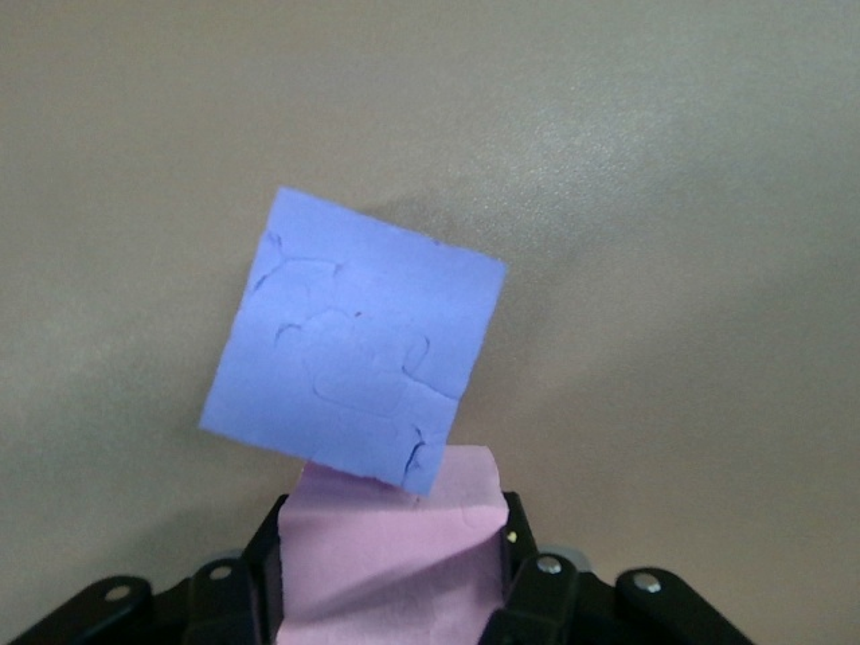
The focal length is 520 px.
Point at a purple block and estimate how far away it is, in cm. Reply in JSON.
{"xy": [363, 319], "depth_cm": 12.8}
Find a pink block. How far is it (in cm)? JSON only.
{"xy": [386, 565], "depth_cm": 13.3}
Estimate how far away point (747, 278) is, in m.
0.20
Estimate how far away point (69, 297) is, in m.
0.18
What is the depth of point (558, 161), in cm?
18.7
